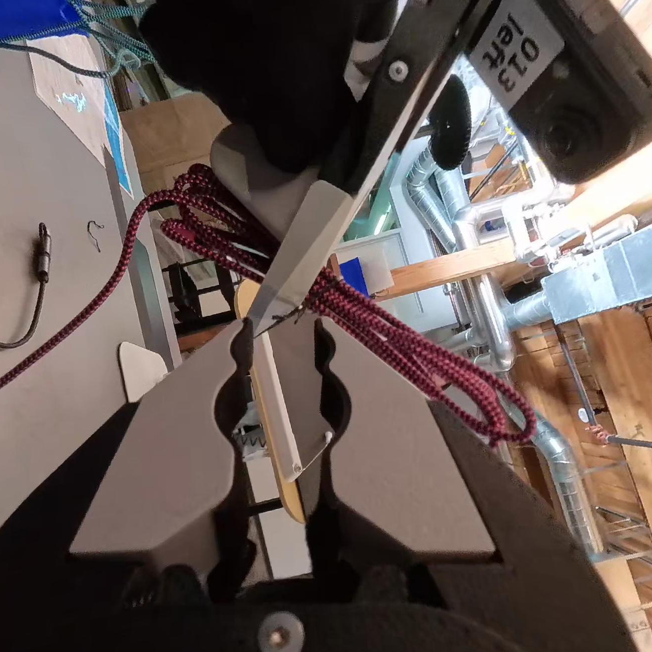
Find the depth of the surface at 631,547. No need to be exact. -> 3.47 meters.
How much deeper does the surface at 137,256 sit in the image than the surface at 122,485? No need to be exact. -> 0.59 meters.
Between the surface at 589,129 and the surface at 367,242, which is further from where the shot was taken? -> The surface at 367,242.
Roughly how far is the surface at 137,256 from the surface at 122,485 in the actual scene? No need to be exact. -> 0.67 meters.
